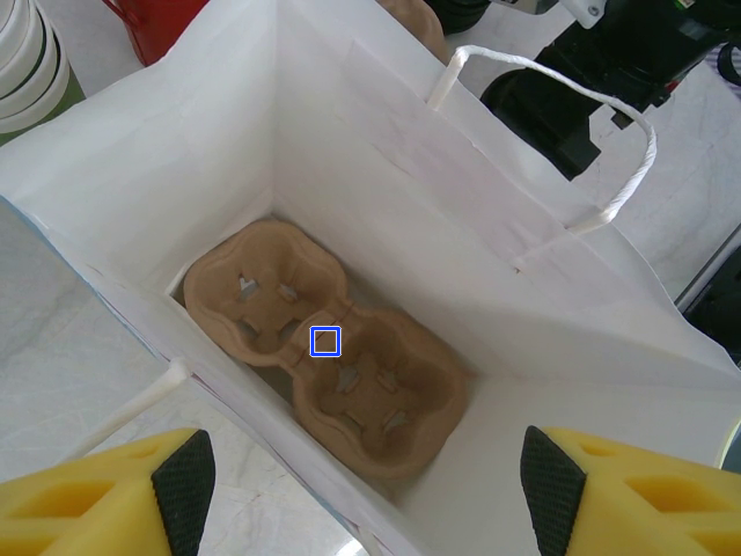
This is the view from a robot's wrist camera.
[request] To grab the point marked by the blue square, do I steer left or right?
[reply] Left.
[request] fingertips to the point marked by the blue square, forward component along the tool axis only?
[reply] 20.1 centimeters.
